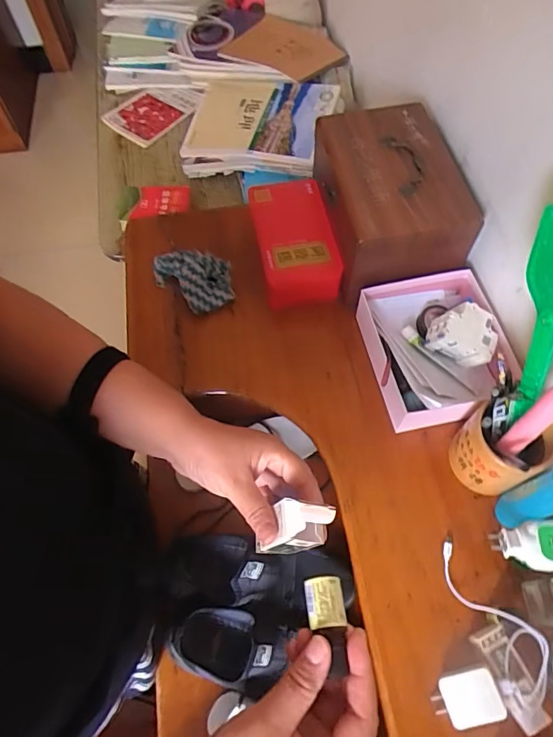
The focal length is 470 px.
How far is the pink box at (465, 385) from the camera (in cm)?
66.0
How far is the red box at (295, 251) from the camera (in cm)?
75.9
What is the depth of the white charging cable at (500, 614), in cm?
51.9
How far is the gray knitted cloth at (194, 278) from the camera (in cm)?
74.5
